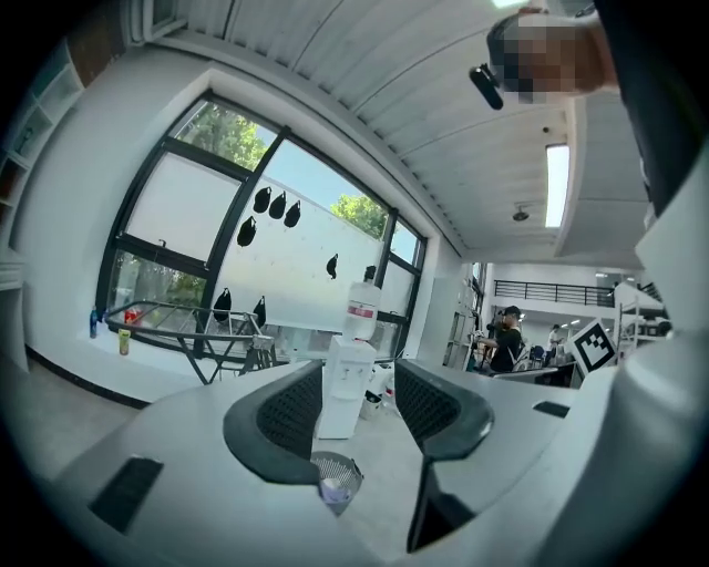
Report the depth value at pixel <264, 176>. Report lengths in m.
1.24
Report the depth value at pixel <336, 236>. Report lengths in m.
1.78
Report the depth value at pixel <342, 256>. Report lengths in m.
1.85
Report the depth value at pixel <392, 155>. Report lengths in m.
1.63
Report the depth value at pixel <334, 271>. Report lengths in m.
1.80
